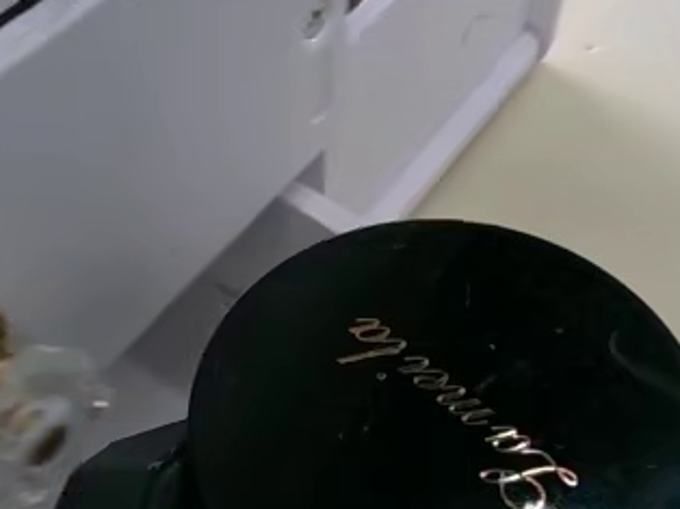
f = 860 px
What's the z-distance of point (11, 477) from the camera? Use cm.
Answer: 8.3
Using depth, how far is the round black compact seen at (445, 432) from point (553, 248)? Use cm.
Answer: 2.6
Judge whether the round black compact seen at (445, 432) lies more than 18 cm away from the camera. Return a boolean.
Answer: False
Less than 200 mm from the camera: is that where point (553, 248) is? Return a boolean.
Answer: True
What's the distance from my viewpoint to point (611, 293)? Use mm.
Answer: 88
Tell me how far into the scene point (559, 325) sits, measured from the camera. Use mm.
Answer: 85
